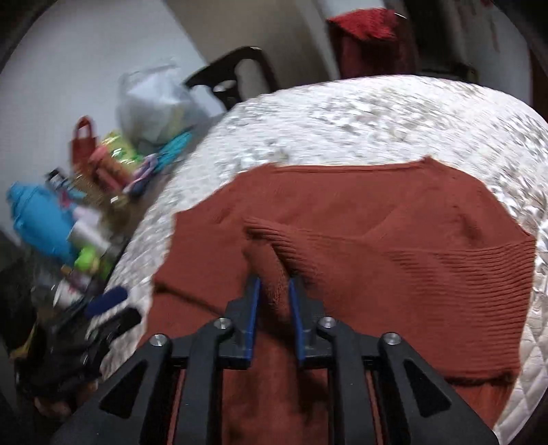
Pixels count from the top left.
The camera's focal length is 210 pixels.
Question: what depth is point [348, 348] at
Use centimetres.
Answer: 6.1 centimeters

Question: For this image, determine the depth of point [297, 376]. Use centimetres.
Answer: 11.2 centimeters

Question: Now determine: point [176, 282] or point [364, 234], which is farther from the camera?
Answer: point [176, 282]

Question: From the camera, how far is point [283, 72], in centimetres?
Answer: 81.6 centimeters

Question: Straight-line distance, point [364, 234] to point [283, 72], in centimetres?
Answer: 101.3 centimeters

